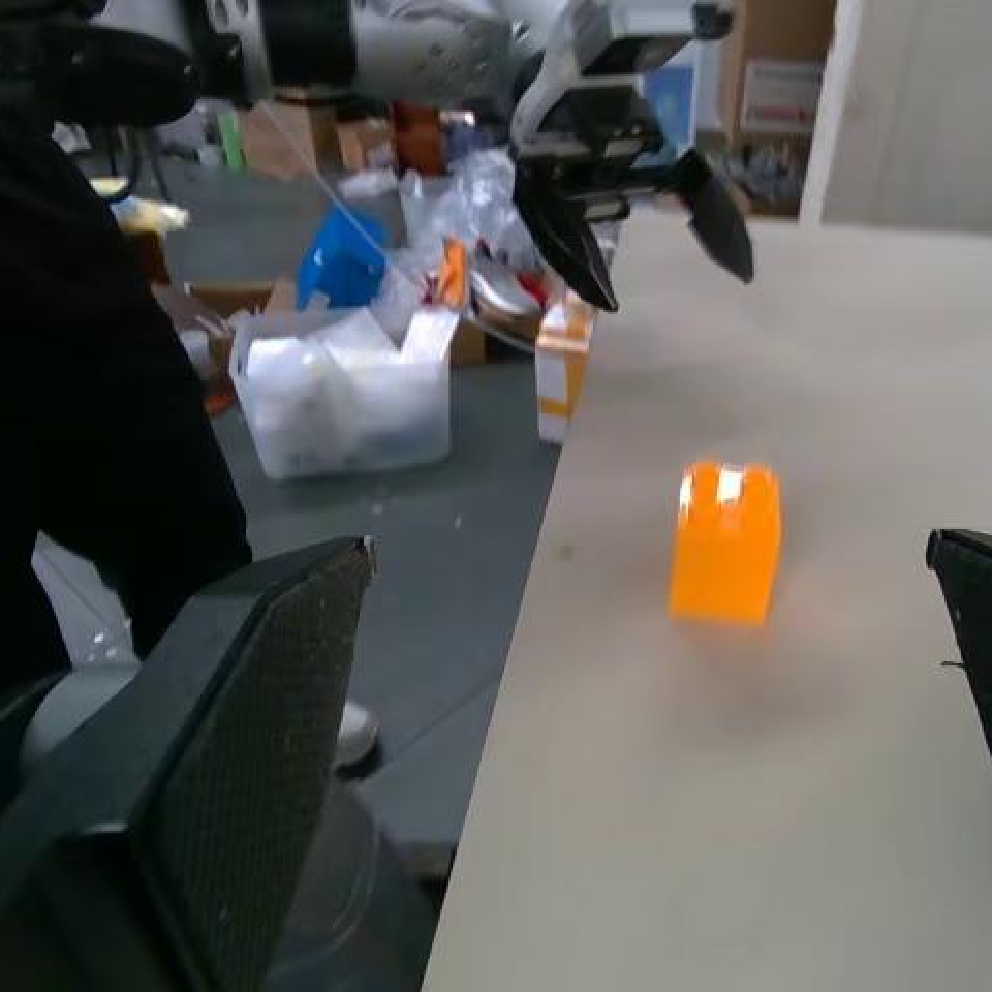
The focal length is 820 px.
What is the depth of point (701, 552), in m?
0.247
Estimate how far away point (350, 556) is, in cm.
10.0
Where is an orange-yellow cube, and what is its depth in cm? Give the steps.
Position in the image: (724, 542)
Edge pixels: (717, 623), (736, 467)
Size in pixels = sqrt((736 - 717)^2 + (623 - 467)^2) = 157 px
Physical size: about 5.1 cm
Distance from the camera = focal length * physical size / size in pixels = 820 * 5.1 / 157 = 26.6 cm
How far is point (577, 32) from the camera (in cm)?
31.6
